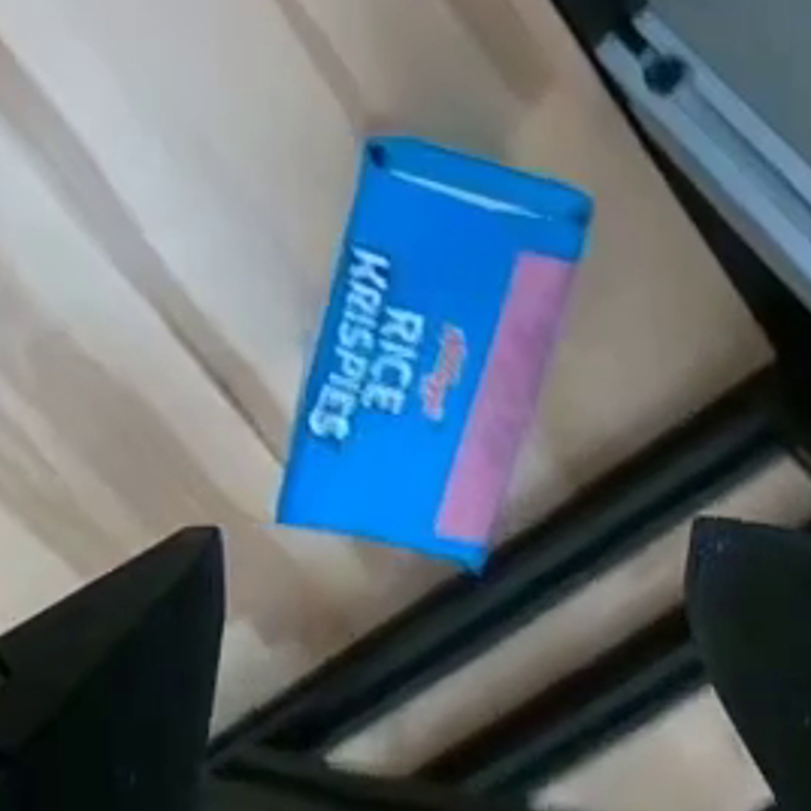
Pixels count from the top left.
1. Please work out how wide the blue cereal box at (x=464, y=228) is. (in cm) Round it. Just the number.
4
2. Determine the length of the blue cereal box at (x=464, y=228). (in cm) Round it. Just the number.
7
